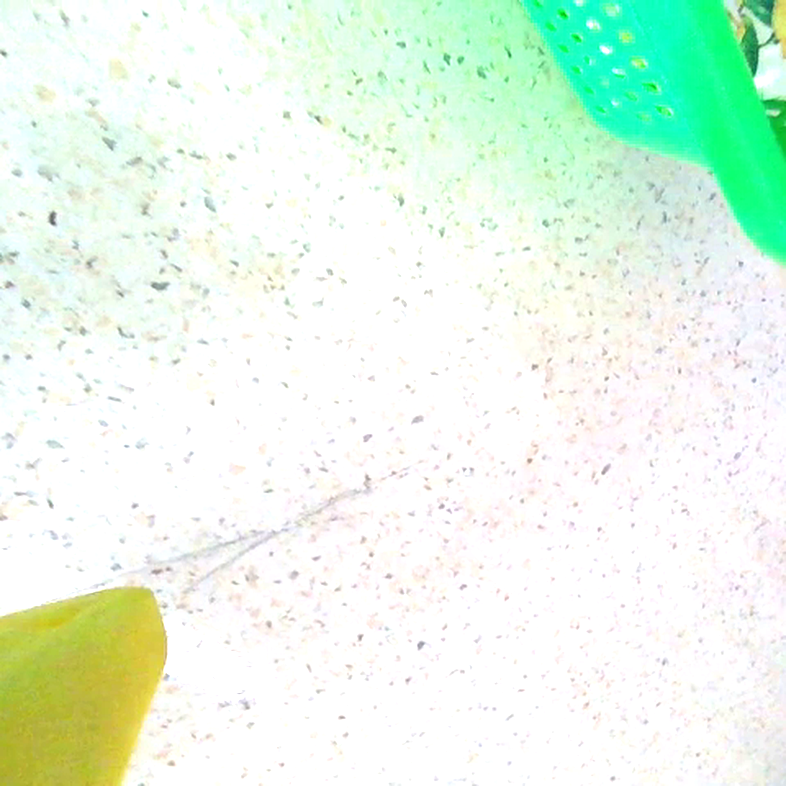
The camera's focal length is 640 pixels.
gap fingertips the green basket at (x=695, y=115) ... 11.0cm.
